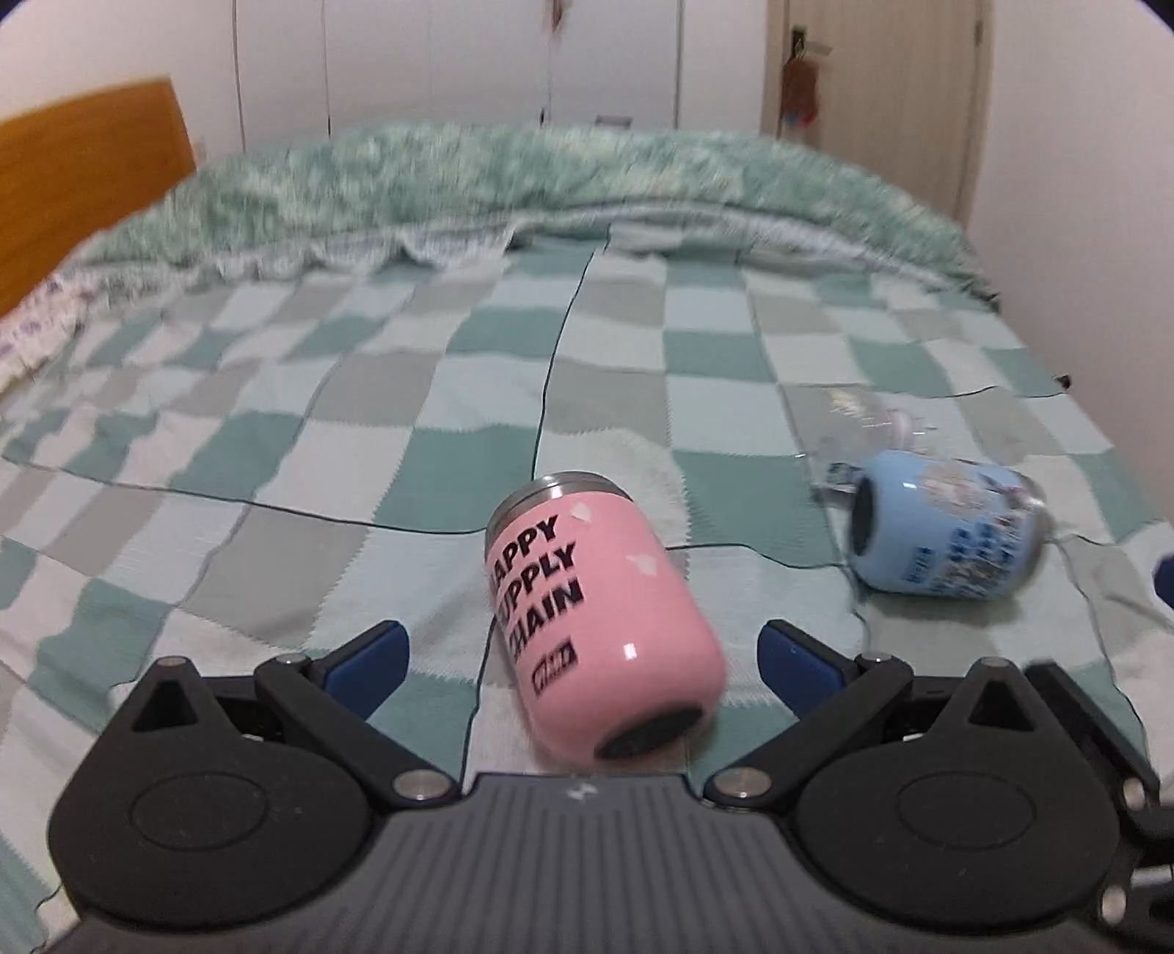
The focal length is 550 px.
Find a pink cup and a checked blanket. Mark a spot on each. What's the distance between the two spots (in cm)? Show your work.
Pink cup: pixel (599, 621), depth ≈ 18.8 cm
Checked blanket: pixel (294, 412), depth ≈ 40.9 cm
Difference across the image ≈ 27.4 cm
Depth difference = 40.9 − 18.8 = 22.1 cm
Straight-line distance = √(difference across the image² + depth difference²) = √(27.4² + 22.1²) = 35.2 cm
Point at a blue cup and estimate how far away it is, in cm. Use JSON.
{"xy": [947, 525], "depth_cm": 24.1}
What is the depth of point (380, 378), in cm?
44.6
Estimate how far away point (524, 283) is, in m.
0.601
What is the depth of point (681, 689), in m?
0.182
